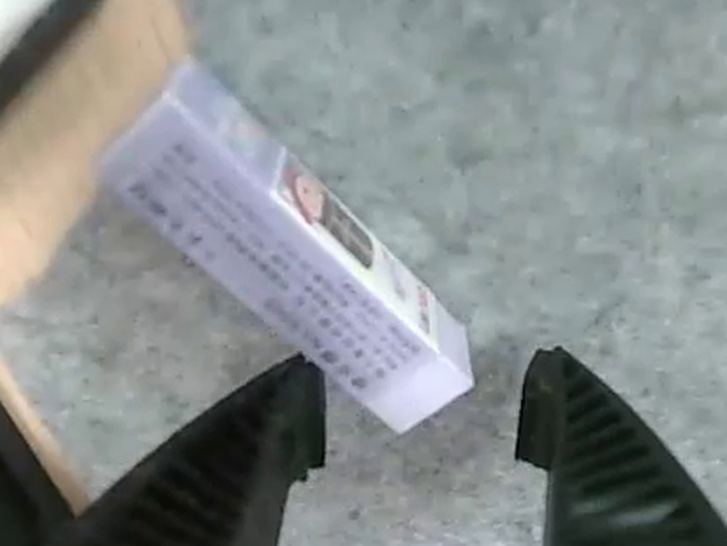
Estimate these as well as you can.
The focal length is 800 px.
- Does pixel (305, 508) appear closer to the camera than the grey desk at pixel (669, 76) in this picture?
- No.
